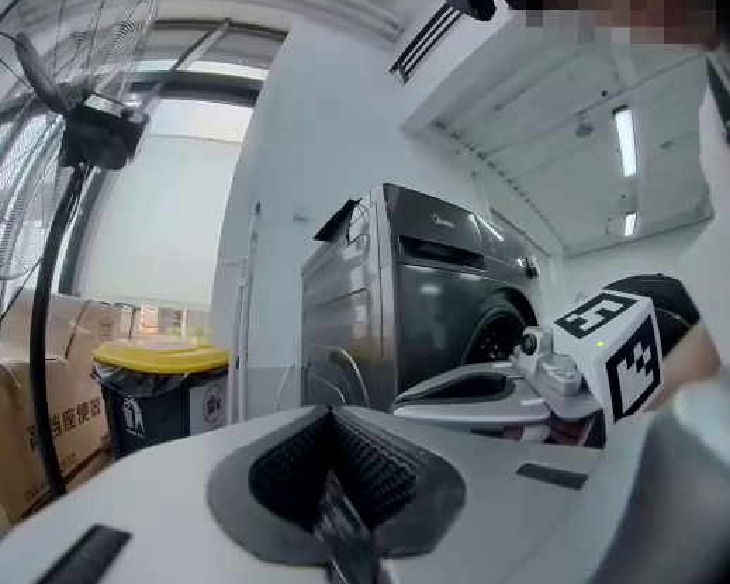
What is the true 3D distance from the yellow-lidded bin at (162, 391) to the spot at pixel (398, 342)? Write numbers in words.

fifty centimetres

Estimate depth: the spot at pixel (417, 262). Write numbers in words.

twenty-nine centimetres

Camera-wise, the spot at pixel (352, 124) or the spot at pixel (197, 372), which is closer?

the spot at pixel (197, 372)

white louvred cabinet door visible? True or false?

false

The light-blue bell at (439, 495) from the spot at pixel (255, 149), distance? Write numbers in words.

not in the image

